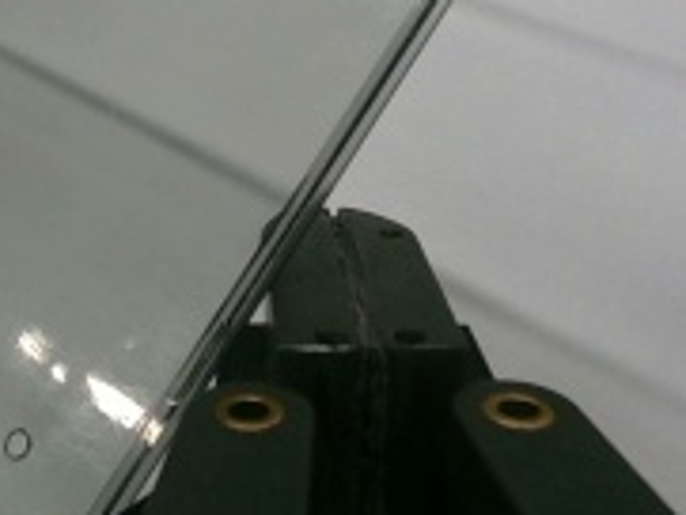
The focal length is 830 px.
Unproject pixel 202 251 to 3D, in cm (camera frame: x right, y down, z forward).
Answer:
(-2.8, -0.1, 16.2)

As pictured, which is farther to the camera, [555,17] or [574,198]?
[555,17]

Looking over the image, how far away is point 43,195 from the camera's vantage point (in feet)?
0.564

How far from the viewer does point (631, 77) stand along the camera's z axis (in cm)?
19.9

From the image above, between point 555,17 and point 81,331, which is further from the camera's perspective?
point 555,17

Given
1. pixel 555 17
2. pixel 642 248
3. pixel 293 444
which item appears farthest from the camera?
pixel 555 17

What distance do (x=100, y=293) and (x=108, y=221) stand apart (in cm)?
1.9

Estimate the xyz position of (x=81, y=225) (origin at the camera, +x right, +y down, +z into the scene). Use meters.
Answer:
(-0.054, -0.007, 0.166)

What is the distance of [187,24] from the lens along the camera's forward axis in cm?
21.3

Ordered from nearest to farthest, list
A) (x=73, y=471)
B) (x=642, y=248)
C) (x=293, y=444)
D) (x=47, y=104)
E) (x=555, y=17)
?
1. (x=293, y=444)
2. (x=73, y=471)
3. (x=642, y=248)
4. (x=47, y=104)
5. (x=555, y=17)

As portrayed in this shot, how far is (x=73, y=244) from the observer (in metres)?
0.163

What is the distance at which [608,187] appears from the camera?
0.175 m

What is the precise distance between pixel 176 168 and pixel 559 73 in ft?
0.306

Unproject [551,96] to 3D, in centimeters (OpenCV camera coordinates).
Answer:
(4.8, -3.7, 19.5)

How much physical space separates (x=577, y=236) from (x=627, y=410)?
39 mm

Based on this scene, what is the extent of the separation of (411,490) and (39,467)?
6.3cm

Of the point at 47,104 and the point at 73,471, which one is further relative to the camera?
the point at 47,104

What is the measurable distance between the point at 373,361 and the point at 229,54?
0.144 m

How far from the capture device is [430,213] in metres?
0.169

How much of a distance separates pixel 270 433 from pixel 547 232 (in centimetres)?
11.0

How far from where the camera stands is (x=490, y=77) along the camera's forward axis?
0.199 metres

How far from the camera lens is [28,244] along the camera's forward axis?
16.3cm

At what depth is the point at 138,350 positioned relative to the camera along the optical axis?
5.49 inches
